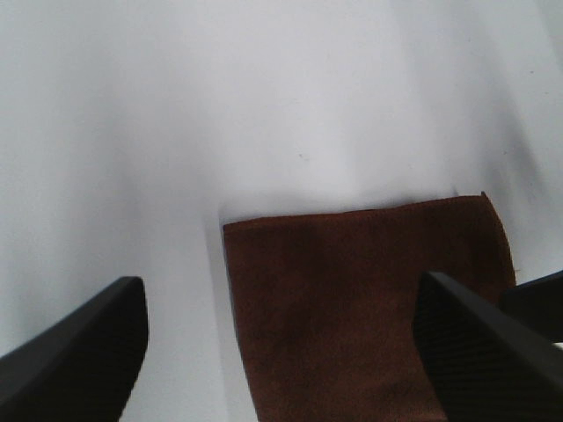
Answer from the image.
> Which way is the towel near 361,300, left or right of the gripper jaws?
Right
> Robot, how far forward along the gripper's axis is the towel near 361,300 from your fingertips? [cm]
11 centimetres
